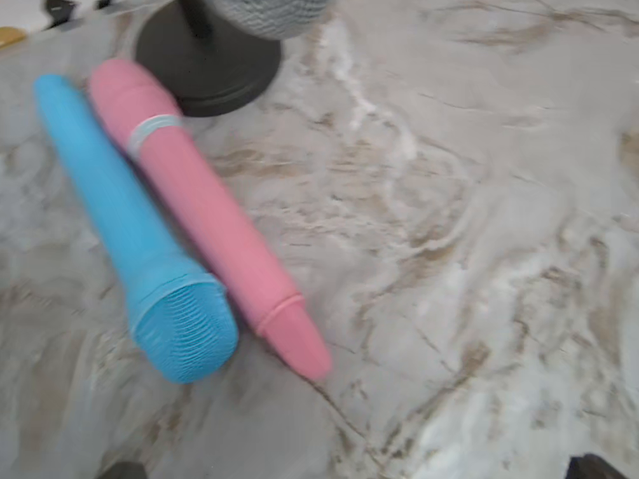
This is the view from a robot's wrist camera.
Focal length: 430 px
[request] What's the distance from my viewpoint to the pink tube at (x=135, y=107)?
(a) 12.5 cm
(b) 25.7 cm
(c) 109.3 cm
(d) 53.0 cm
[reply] (b) 25.7 cm
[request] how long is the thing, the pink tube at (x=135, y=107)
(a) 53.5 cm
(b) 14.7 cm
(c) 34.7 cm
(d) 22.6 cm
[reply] (d) 22.6 cm
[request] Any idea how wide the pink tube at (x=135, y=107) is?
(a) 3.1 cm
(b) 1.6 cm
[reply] (a) 3.1 cm
